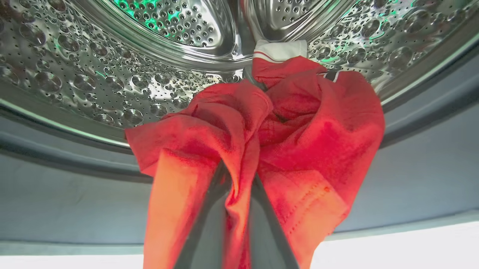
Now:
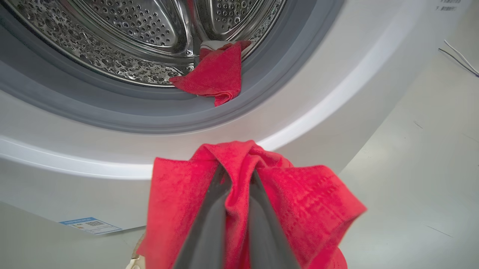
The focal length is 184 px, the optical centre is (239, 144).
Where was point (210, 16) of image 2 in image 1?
[268, 4]
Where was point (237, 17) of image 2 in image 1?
[306, 4]
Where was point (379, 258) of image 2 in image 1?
out of view
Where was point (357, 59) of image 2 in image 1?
out of view
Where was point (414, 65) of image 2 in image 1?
out of view
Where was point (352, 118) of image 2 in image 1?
out of view
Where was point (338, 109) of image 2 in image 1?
out of view
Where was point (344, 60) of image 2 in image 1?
out of view
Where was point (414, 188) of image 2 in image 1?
out of view
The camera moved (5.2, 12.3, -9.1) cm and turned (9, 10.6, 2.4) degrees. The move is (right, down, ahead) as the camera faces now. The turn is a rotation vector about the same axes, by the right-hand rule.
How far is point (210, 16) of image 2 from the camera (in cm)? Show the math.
In image 1: (268, 4)
Lens distortion: small
With the camera's turn undone = (268, 4) rotated by (-9, -10.6, -2.4) degrees = (228, 46)
Parallax in y = 46 - 16 = 30 px
Pixels from centre = 46 - 144 = -98 px
Depth = (focal length * move down - pixels from centre * move ahead) / parallax = (184 * 12.3 - (-98) * (-9.1)) / 30 = (2263.2 - 891.8) / 30 = 1371.4 / 30 = 45.7 cm
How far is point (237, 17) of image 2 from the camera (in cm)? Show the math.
In image 1: (306, 4)
Lens distortion: too large to triangulate
Depth ~ 46.9 cm
